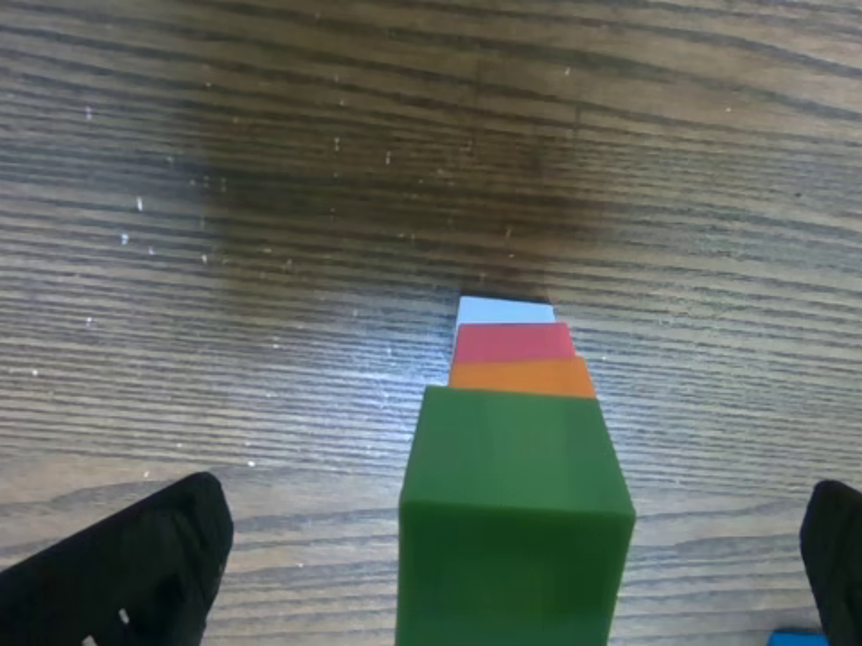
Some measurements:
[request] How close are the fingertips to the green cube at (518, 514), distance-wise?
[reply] The fingertips are 23 millimetres from the green cube at (518, 514).
